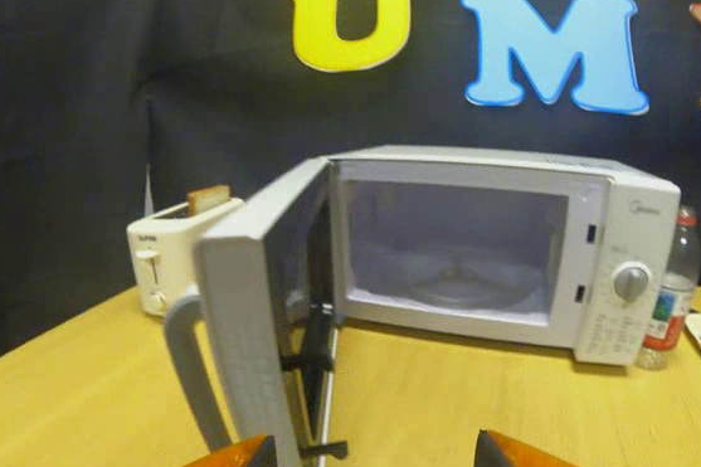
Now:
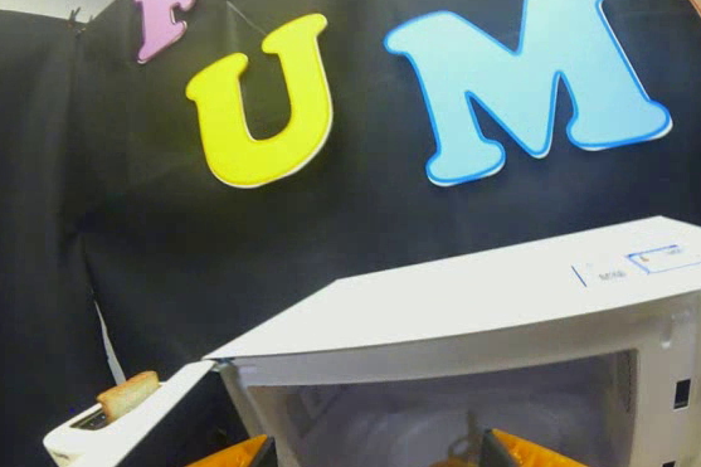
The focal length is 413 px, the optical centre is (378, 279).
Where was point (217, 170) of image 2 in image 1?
[301, 54]
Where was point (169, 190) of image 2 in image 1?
[252, 61]
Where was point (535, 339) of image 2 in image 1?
[516, 173]
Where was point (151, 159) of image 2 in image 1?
[239, 36]
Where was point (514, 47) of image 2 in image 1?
[554, 27]
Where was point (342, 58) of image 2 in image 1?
[426, 0]
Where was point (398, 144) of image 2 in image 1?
[449, 68]
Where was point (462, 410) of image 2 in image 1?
[451, 256]
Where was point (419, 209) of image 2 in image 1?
[451, 116]
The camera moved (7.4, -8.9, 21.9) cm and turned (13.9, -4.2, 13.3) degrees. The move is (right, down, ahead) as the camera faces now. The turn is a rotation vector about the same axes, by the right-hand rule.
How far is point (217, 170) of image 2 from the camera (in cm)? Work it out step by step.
In image 1: (301, 54)
Lens distortion: too large to triangulate
Depth ≈ 67.4 cm
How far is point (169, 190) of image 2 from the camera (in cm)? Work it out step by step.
In image 1: (252, 61)
Lens distortion: too large to triangulate
Depth ≈ 71.5 cm
